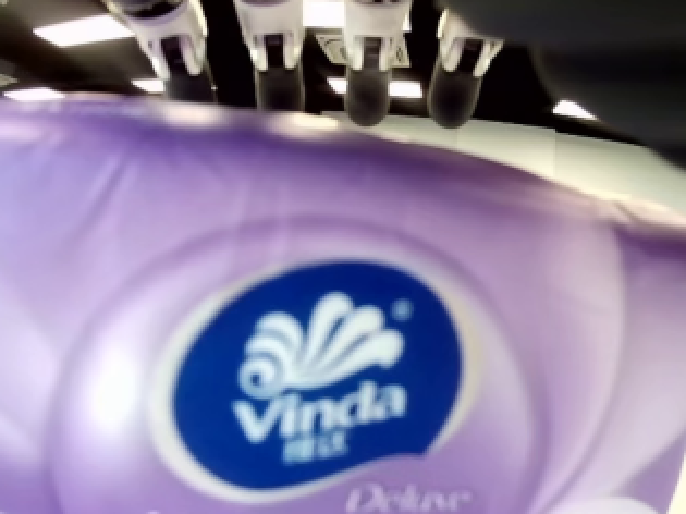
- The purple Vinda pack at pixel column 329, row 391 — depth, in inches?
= 2.0
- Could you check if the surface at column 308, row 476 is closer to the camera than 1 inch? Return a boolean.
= false
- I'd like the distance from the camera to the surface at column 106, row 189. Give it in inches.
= 1.8
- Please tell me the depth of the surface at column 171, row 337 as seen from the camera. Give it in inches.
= 1.9
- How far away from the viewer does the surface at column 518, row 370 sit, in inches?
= 2.1
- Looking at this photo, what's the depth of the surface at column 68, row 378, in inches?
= 1.8
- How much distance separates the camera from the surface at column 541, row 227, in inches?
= 2.1
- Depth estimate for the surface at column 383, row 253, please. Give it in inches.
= 2.0
